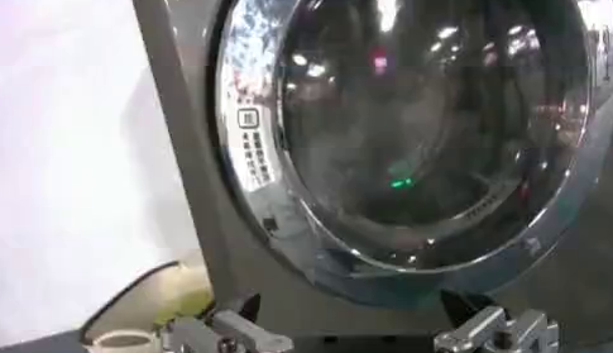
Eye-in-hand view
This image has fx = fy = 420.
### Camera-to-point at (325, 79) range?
22 inches.

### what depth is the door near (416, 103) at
23 inches.

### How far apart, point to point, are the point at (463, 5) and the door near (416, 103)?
5 inches.

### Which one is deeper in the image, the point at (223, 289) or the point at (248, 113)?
The point at (223, 289).

